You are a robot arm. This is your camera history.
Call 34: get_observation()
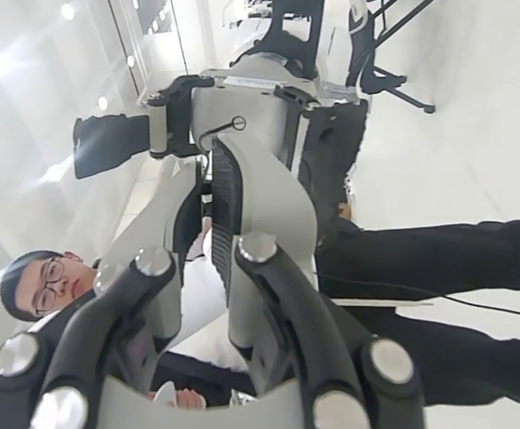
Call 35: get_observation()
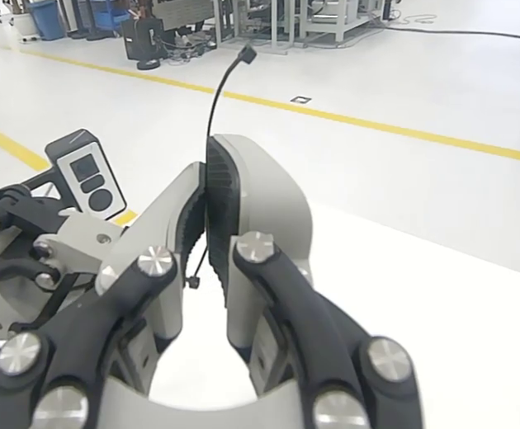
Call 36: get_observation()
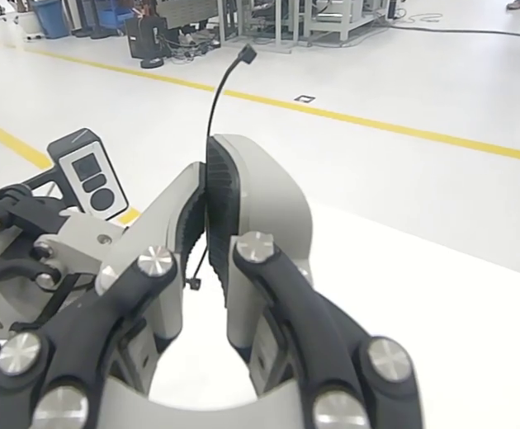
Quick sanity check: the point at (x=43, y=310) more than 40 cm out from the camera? no
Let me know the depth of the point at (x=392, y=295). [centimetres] 48.6
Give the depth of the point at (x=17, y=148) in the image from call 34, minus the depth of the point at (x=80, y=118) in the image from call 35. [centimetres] 116.3
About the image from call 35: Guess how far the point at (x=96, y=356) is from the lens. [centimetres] 6.8
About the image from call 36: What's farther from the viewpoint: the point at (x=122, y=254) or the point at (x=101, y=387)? point at (x=122, y=254)
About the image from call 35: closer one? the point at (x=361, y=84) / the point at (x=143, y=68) point at (x=361, y=84)
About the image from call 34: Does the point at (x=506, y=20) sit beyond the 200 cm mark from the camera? no
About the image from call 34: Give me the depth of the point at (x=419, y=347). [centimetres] 86.2
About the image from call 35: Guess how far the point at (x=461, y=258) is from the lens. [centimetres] 53.4
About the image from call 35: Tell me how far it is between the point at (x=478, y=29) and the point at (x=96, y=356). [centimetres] 466.2
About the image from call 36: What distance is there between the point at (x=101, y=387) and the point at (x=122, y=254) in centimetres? 3.0
